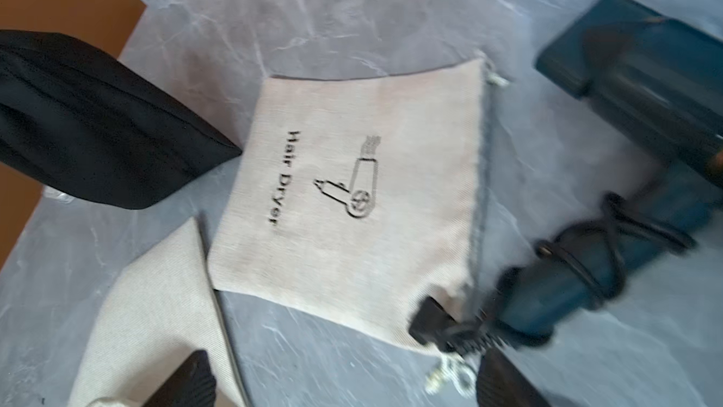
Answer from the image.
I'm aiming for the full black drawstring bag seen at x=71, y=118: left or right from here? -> left
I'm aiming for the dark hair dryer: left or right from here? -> right
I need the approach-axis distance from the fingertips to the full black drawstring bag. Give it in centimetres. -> 21
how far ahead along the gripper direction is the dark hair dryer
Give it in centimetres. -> 12
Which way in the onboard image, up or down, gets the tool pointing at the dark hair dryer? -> up
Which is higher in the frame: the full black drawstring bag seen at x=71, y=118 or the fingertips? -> the full black drawstring bag seen at x=71, y=118
